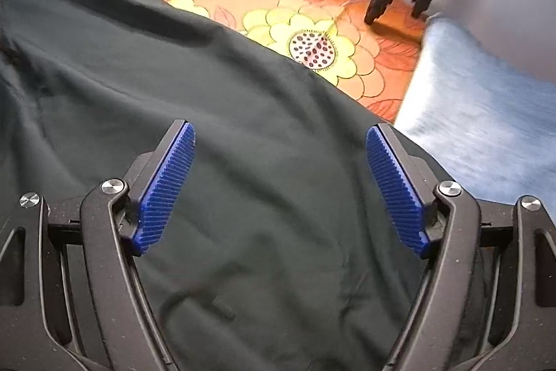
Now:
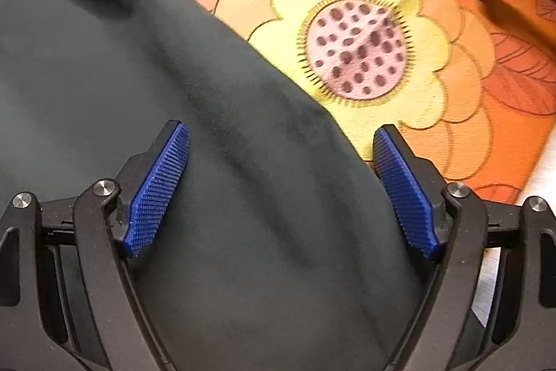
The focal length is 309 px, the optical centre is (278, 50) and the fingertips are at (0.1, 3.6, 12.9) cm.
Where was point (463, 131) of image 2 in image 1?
[367, 78]
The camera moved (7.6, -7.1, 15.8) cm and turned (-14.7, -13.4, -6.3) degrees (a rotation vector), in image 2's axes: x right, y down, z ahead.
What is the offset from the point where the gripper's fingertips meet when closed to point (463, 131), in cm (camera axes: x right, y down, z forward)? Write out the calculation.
In image 1: (367, 78)
Lens distortion: too large to triangulate
Depth by eye ≈ 12.1 cm
Right of the camera ≈ 8.6 cm
Down from the camera ≈ 3.8 cm
Offset = (right, down, depth) - fingertips = (8.6, 3.8, 12.1) - (0.1, 3.6, 12.9) = (8.5, 0.2, -0.8) cm
If I closed now, would that point be between the fingertips? no
